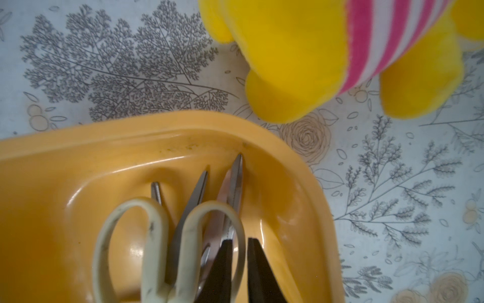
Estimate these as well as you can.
the yellow toy left or right of hand: right
the yellow toy vert. offset from the gripper axis, wrist cam: 0.091 meters up
